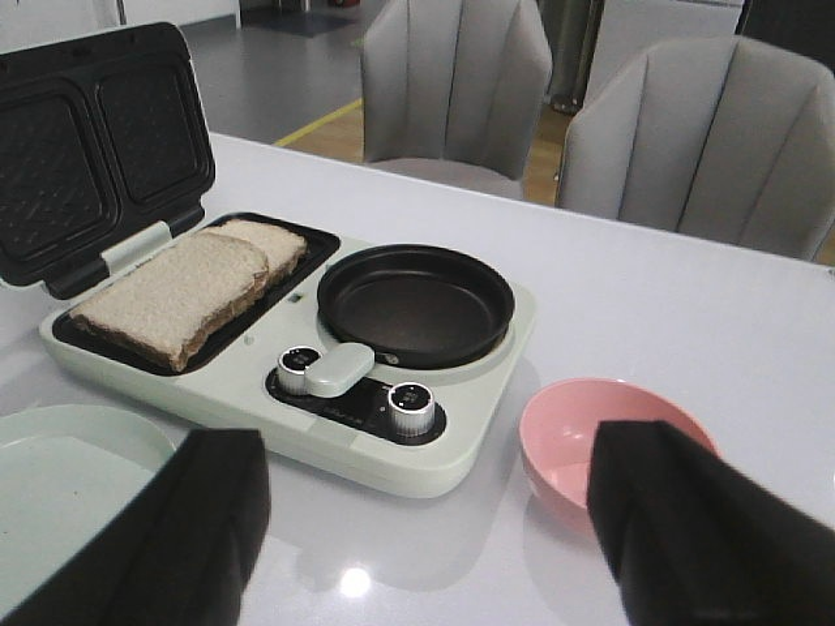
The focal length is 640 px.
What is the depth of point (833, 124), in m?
1.060
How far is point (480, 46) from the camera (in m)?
1.683
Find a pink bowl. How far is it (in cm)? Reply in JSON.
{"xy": [561, 417], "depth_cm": 47.6}
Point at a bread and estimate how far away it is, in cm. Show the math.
Position in the image: (161, 312)
Endpoints: (118, 345), (263, 251)
Size in the image = √((263 - 118)² + (345 - 251)²) = 173 px
Real size ≈ 13.4 cm
Distance = focal length · real size / size in the image = 640 · 13.4 / 173 = 49.6 cm
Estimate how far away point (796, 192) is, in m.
1.096
